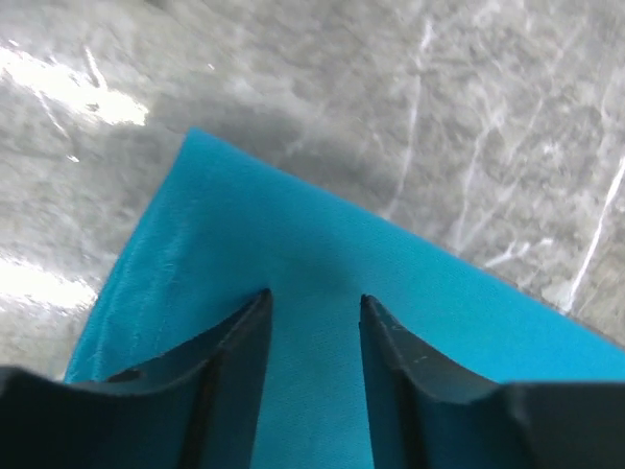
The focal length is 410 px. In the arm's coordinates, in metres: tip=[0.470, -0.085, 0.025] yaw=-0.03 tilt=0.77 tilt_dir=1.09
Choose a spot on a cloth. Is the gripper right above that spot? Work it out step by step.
Cloth: at (231, 229)
Going straight down, the gripper lands at: (306, 294)
Gap right in the image ≈ -0.028 m
Gap up in the image ≈ 0.026 m
Image right, in the arm's axes = (cos(yaw), sin(yaw)) = (cos(-0.03), sin(-0.03)) = (1.000, -0.030)
Image up, in the arm's axes = (-sin(yaw), cos(yaw)) = (0.030, 1.000)
Move = gap right * image right + gap up * image up = -0.028 * (1.000, -0.030) + 0.026 * (0.030, 1.000) = (-0.027, 0.027) m
New position = tip + move = (0.470, -0.085) + (-0.027, 0.027) = (0.443, -0.058) m
Length of the move = sqrt((-0.027)^2 + 0.027^2) = 0.038 m
Lined up (within 0.02 m)? 0.038 >= 0.02, so no
